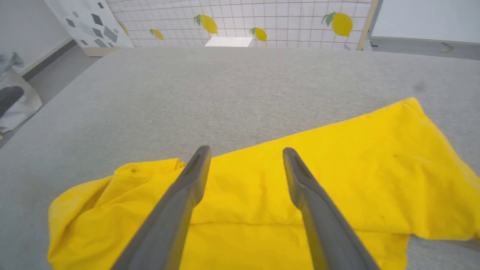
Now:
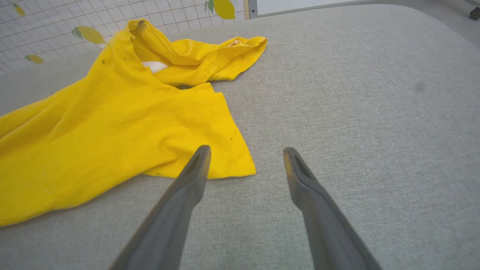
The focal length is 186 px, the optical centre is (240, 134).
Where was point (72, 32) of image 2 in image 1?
[194, 18]
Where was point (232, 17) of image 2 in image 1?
[347, 35]
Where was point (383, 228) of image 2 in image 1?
out of view
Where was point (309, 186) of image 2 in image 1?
on the gripper
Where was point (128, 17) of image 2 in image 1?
[246, 15]
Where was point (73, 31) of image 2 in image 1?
[195, 18]
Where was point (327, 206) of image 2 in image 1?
on the gripper
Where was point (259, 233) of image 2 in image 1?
out of view
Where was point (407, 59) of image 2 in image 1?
out of view
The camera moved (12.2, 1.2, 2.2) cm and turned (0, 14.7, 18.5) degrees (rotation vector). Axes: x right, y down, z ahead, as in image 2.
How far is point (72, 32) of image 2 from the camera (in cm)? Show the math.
Match in image 1: (194, 18)
Lens distortion: too large to triangulate
Depth by eye: about 77.3 cm
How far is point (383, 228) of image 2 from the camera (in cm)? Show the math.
Match in image 1: out of view, so can't triangulate
Depth by eye: about 14.4 cm
